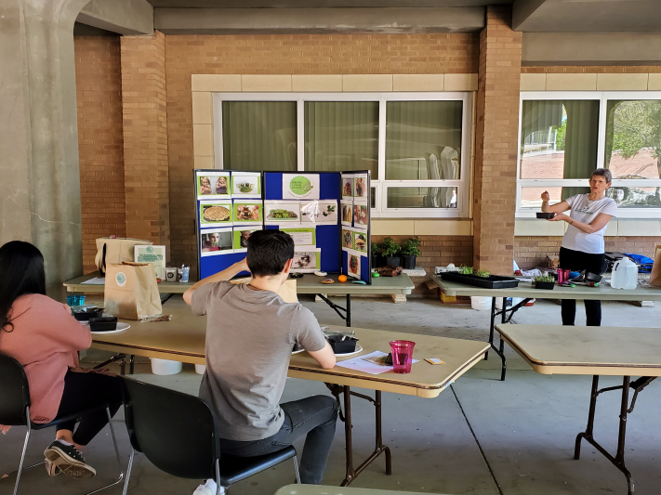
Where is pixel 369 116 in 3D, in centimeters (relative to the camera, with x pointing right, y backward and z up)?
(55, -763, 184)

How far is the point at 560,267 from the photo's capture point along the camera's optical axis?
5326 mm

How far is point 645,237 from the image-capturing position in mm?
7832

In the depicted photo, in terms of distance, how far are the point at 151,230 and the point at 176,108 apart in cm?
173

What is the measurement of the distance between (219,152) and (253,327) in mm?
5821

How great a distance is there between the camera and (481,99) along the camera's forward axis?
7.28 m

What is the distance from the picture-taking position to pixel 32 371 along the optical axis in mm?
2585

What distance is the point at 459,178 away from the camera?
7.66 metres

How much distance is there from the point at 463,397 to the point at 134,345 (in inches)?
99.0

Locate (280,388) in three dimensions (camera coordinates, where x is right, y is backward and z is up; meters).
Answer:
(-0.21, -2.29, -0.59)

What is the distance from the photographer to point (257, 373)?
218cm

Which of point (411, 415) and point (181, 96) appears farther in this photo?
point (181, 96)

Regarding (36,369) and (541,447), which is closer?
(36,369)

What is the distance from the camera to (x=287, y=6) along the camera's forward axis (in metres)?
6.91

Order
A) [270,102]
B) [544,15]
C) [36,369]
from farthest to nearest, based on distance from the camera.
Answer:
1. [270,102]
2. [544,15]
3. [36,369]

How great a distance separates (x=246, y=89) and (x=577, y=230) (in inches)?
182

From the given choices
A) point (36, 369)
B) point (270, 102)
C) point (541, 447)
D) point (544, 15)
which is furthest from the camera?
point (270, 102)

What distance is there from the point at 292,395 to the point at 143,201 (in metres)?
4.12

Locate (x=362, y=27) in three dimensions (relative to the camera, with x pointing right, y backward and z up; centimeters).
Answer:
(41, -703, 284)

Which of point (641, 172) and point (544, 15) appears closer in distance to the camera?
point (544, 15)

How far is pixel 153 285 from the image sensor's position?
3483mm

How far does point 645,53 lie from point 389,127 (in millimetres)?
3479

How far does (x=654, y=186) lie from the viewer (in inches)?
309
